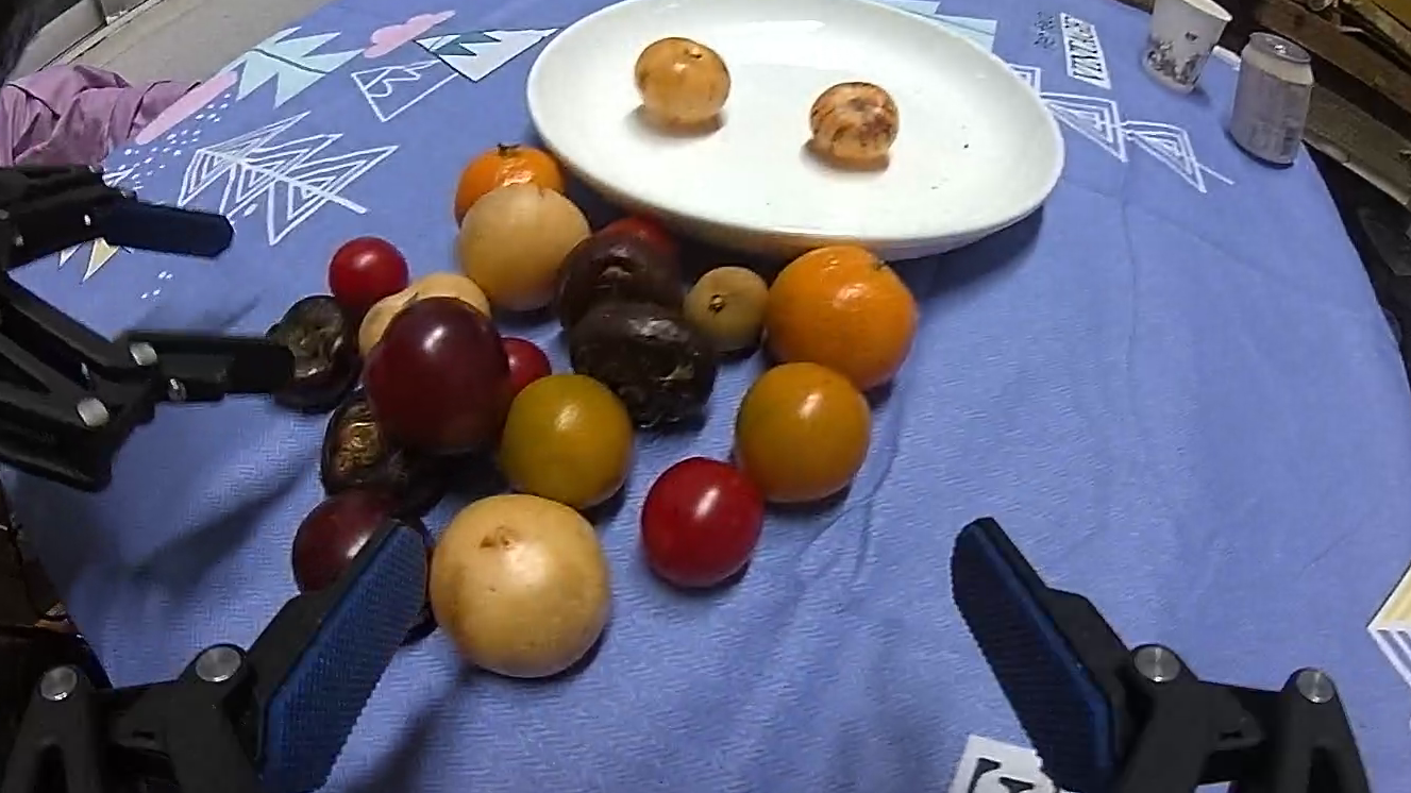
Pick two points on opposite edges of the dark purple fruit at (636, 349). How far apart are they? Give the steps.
True span ≈ 4.2 cm
Edge pixels: (591, 310), (703, 408)
Span in the image = sqrt((703 - 591)^2 + (408 - 310)^2) = 149 px
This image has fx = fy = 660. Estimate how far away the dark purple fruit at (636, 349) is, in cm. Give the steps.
Depth = focal length * true span / span in the image = 660 * 4.2 / 149 = 18.6 cm
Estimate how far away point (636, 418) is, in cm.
18.9
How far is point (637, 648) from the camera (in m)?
0.154
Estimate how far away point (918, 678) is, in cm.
14.6
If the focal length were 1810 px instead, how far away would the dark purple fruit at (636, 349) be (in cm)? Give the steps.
Depth = focal length * true span / span in the image = 1810 * 4.2 / 149 = 51.0 cm
